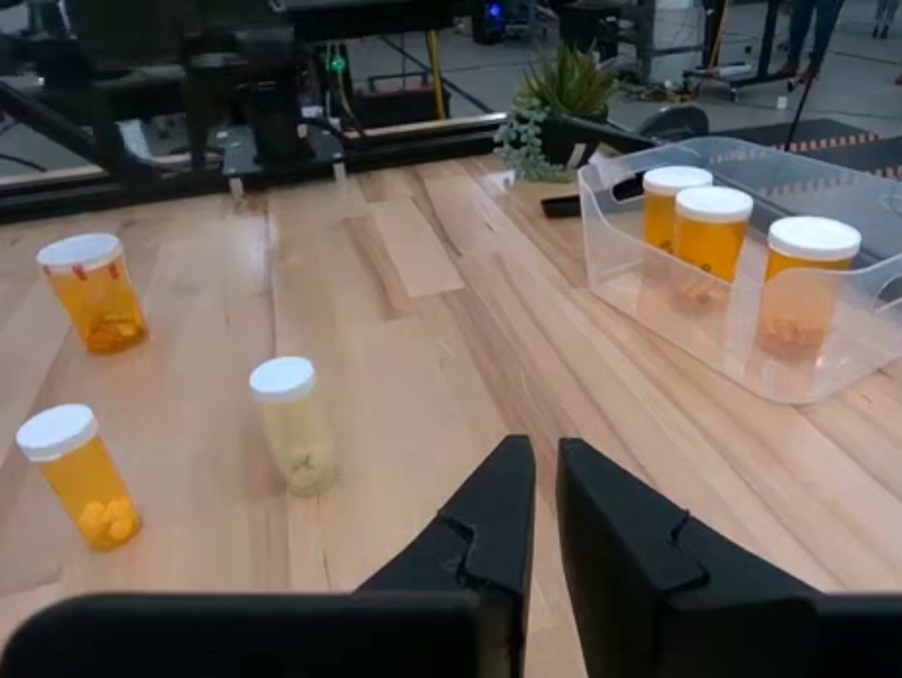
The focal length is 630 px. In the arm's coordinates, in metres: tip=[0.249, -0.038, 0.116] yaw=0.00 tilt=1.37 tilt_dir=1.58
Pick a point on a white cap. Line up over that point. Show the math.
White cap: pixel (62, 427)
Where the gripper would land: below the image
Offset right in the image ≈ -0.185 m
Offset up in the image ≈ 0.110 m
Image right, in the arm's axes = (cos(yaw), sin(yaw)) = (cos(0.00), sin(0.00)) = (1.000, 0.000)
Image up, in the arm's axes = (-sin(yaw), cos(yaw)) = (0.000, 1.000)
Move = offset right * image right + offset up * image up = -0.185 * (1.000, 0.000) + 0.110 * (0.000, 1.000) = (-0.185, 0.110) m
Goal = tip + move = (0.249, -0.038) + (-0.185, 0.110) = (0.064, 0.072) m
Distance to move = sqrt((-0.185)^2 + 0.110^2) = 0.215 m
Lined up before the move (within 0.02 m)? 0.215 >= 0.02, so no
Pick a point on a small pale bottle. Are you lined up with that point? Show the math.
Small pale bottle: pixel (283, 378)
Where the gripper would land: below the image
Offset right in the image ≈ -0.104 m
Offset up in the image ≈ 0.140 m
Image right, in the arm's axes = (cos(yaw), sin(yaw)) = (cos(0.00), sin(0.00)) = (1.000, 0.000)
Image up, in the arm's axes = (-sin(yaw), cos(yaw)) = (0.000, 1.000)
Move = offset right * image right + offset up * image up = -0.104 * (1.000, 0.000) + 0.140 * (0.000, 1.000) = (-0.104, 0.140) m
Goal = tip + move = (0.249, -0.038) + (-0.104, 0.140) = (0.145, 0.102) m
Distance to move = sqrt((-0.104)^2 + 0.140^2) = 0.174 m
Lined up (within 0.02 m)? 0.174 >= 0.02, so no
